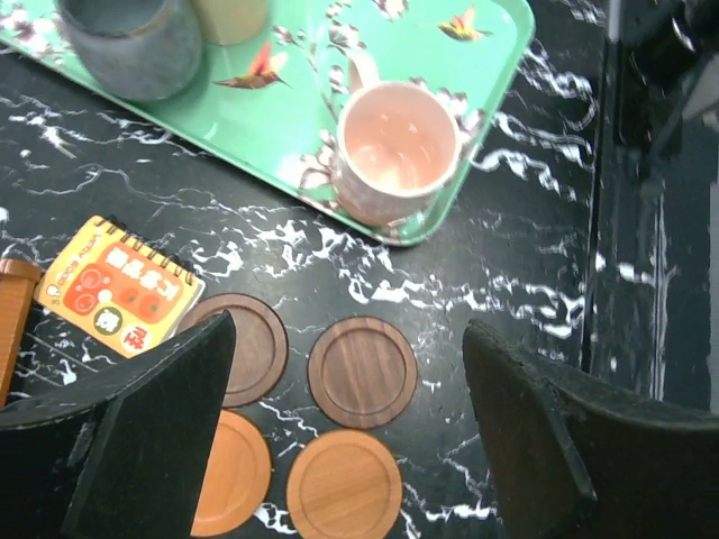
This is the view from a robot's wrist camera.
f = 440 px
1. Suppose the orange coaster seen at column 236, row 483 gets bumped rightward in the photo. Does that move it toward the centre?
Yes.
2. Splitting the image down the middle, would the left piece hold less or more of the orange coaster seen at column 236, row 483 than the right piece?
More.
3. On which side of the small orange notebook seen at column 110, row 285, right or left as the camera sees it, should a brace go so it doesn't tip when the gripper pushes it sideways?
Left.
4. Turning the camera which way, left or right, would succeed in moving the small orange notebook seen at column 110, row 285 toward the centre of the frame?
Left.
